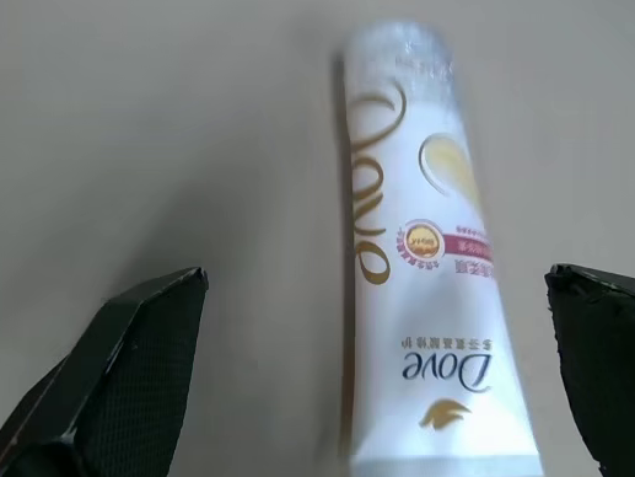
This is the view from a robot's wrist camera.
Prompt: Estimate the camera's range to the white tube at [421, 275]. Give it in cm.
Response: 14.4

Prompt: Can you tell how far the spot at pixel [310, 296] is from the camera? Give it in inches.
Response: 6.1

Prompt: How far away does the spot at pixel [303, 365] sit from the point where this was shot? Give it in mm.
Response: 141

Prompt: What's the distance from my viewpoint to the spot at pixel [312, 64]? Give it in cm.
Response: 21.0

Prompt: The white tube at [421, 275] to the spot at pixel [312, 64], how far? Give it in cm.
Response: 11.4

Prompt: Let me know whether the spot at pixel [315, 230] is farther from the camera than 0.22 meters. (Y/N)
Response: N

